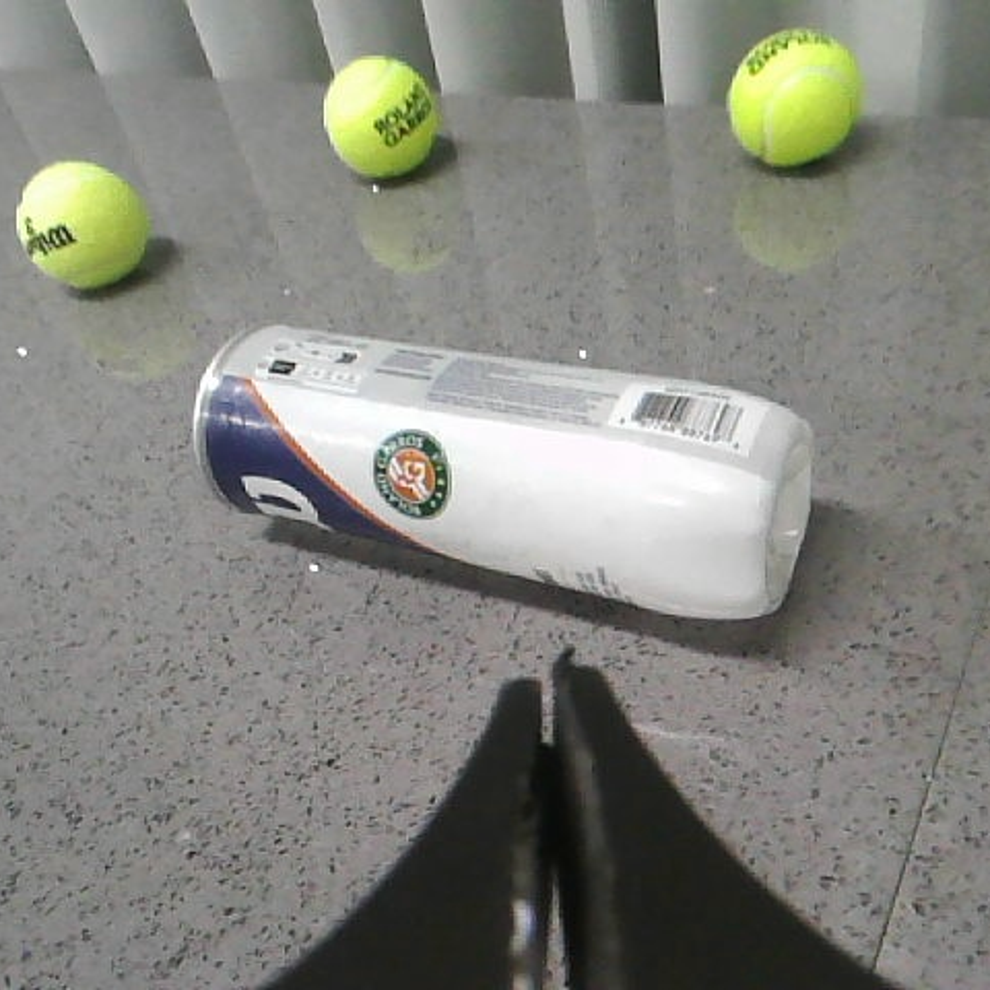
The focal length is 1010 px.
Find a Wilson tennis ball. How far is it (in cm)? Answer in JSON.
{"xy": [797, 87], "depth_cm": 49.7}
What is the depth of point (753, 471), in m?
0.277
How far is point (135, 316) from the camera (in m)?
0.554
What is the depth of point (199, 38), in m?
0.859
